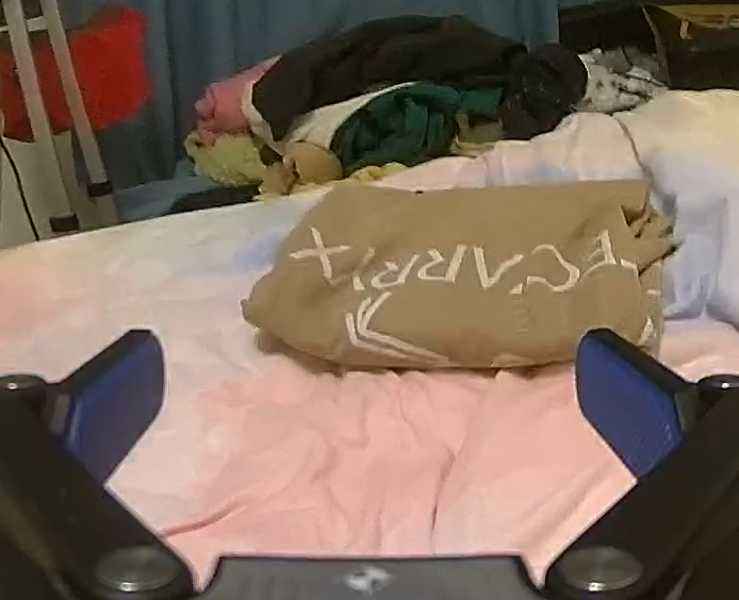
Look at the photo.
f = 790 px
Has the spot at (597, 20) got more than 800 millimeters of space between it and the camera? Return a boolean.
True
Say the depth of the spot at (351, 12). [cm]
172 centimeters.
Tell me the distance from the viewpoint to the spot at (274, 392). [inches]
19 inches.
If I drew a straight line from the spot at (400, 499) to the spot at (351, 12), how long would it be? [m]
1.53 meters.
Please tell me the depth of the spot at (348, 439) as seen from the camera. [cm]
44 centimeters.
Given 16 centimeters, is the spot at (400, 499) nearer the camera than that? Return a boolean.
False
